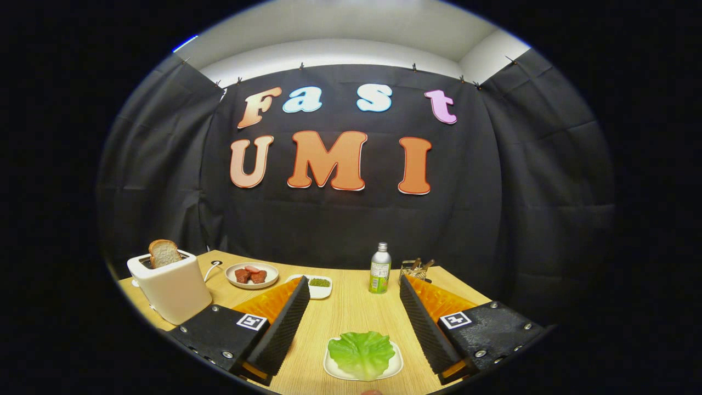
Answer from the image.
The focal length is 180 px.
Let me know the depth of point [360, 270]. Answer in a sentence. Answer: That's 76.9 cm.
What distance is there between point [238, 139] and point [477, 124]? Tell me briefly. Answer: Best guess: 143.5 cm.
What distance is there between point [473, 225] and point [375, 209]? Tell me briefly. Answer: Best guess: 51.8 cm.
How far is point [473, 225] from where the picture was taken? Answer in a sentence. Answer: The camera is 77.2 cm from point [473, 225].
is point [375, 209] closer than 140 cm to the camera Answer: Yes
From this vantage point, how far off is point [477, 124]? Tell me briefly. Answer: 75.7 cm from the camera.
